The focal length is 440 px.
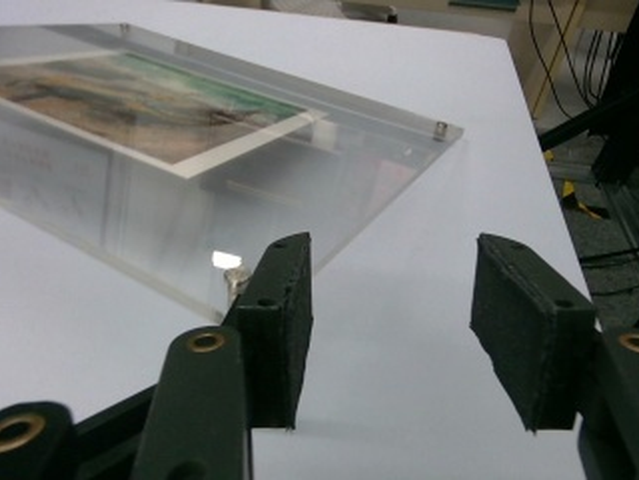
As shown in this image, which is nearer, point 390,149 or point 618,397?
point 618,397

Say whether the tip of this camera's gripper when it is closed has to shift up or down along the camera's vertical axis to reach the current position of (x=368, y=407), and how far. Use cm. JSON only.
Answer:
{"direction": "down", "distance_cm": 5.8}

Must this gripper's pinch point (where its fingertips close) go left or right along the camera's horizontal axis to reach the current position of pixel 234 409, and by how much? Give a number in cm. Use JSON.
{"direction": "left", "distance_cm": 2.9}

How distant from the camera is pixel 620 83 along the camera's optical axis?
1060mm

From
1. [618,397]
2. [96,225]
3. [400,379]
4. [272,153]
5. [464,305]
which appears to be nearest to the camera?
[618,397]

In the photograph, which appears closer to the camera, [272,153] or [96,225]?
[96,225]

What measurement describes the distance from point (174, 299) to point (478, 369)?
13.7 centimetres

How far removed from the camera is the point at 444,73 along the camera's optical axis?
0.38m

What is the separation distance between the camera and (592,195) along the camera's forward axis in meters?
1.24

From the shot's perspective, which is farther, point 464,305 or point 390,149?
point 390,149

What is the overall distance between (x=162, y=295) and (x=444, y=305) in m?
0.13

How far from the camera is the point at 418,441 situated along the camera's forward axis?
6.16 inches

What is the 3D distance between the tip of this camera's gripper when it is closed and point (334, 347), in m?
0.08

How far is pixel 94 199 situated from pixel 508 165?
25.2 cm

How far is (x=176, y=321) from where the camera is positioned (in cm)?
19.6

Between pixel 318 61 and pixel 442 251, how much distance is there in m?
0.24

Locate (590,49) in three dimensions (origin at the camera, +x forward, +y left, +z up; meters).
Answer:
(1.438, -0.950, 0.671)

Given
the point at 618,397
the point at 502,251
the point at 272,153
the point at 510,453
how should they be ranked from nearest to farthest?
the point at 618,397
the point at 502,251
the point at 510,453
the point at 272,153

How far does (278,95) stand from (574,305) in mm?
306

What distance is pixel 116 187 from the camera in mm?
254

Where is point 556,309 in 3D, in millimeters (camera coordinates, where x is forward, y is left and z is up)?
(68, -39, -11)

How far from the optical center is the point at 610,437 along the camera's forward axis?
0.209ft

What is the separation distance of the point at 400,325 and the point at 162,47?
1.114 ft

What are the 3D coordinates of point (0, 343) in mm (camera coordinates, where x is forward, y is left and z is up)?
(189, 130, -42)

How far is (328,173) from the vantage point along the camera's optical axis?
0.27 metres

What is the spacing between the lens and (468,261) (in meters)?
0.22

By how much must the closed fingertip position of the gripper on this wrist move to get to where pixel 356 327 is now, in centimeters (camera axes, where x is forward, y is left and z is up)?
(8.0, 0.2, -3.2)
